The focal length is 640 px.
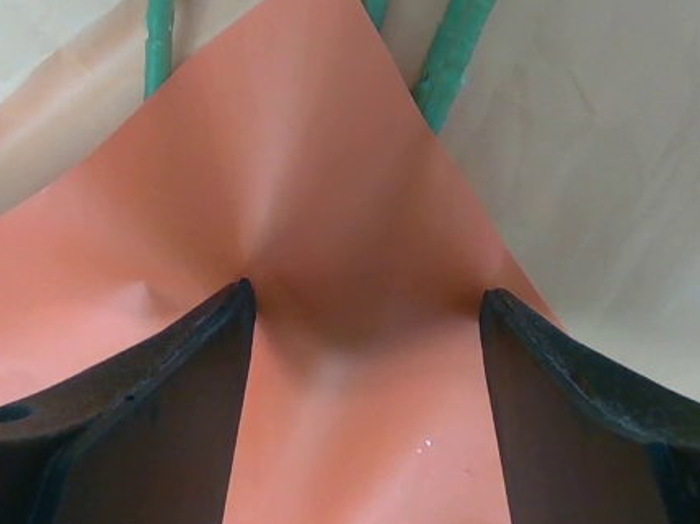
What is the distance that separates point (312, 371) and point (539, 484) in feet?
0.236

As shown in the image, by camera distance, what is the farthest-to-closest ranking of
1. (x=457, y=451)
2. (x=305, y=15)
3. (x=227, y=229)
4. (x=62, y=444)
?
1. (x=457, y=451)
2. (x=227, y=229)
3. (x=305, y=15)
4. (x=62, y=444)

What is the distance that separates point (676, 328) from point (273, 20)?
4.50 inches

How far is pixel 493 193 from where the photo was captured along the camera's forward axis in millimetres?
138

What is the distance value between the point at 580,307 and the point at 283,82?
8.4 centimetres

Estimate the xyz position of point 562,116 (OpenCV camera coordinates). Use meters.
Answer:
(0.044, -0.030, 0.129)

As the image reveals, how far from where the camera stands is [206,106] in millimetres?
133

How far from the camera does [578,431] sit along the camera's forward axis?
3.13 inches

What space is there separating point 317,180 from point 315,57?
26 millimetres

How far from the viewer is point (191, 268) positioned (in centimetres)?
14.9

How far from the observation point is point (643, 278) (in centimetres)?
14.4

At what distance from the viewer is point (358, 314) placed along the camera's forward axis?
5.95 inches

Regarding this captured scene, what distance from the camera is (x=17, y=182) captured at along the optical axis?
0.479ft

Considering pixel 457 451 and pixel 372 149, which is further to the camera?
pixel 457 451

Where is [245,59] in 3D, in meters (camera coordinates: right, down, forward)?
(-0.021, -0.041, 0.128)

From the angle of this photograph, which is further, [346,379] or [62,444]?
[346,379]

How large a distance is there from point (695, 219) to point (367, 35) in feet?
0.267

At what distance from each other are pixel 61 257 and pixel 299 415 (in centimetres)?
6.9

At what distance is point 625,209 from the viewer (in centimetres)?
13.7

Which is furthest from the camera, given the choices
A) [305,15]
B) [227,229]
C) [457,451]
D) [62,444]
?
[457,451]

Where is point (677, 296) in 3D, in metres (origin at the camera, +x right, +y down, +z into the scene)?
(0.075, 0.008, 0.145)

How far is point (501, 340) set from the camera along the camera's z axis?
125mm

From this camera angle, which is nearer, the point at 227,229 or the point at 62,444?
the point at 62,444
